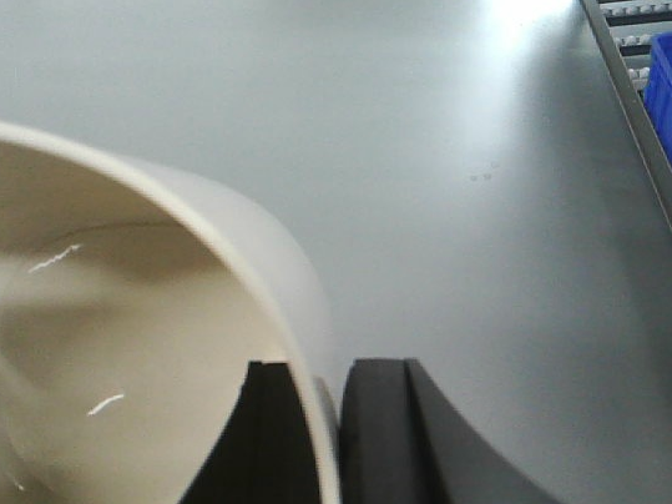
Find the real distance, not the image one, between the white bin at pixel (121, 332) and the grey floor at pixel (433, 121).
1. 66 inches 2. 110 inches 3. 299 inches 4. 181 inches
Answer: 1.
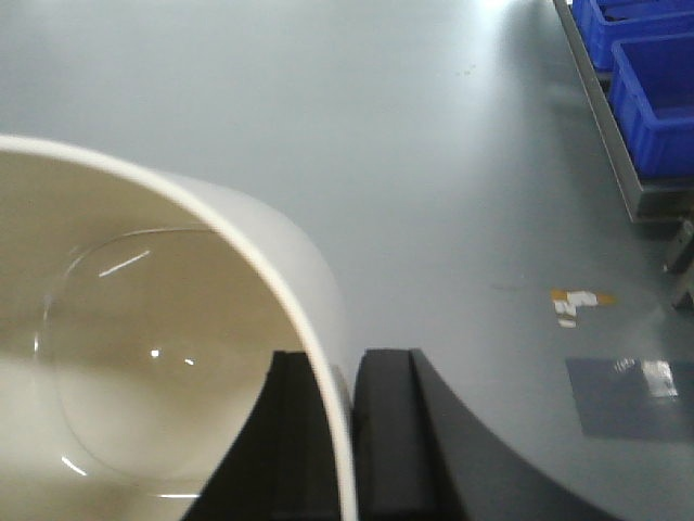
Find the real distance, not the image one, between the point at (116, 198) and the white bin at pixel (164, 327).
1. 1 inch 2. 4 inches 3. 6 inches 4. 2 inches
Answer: 4.
